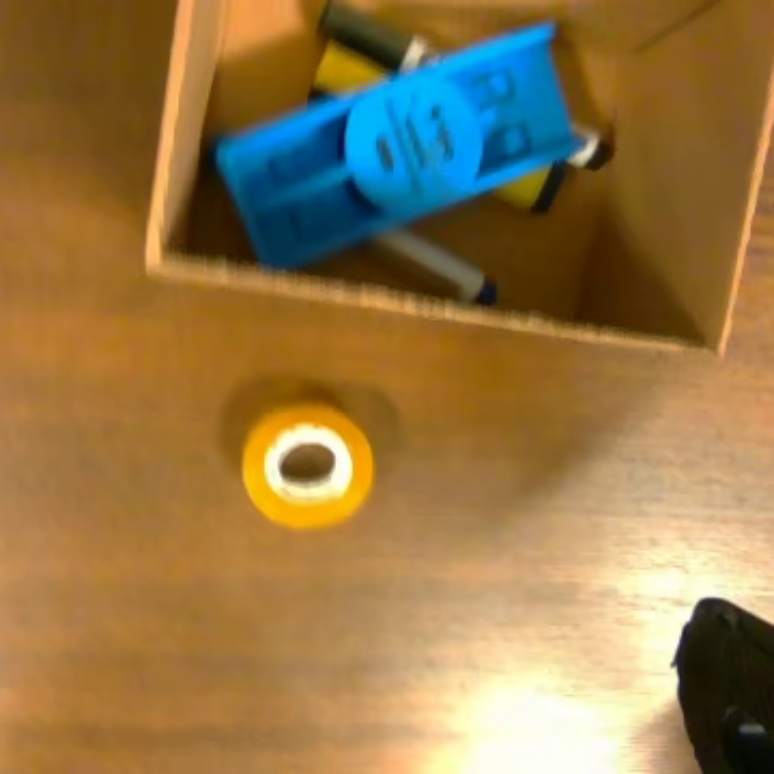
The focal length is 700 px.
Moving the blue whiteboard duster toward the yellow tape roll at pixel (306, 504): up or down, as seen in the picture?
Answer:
down
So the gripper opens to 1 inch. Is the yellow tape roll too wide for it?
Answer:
Yes
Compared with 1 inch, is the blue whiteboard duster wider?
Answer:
Yes
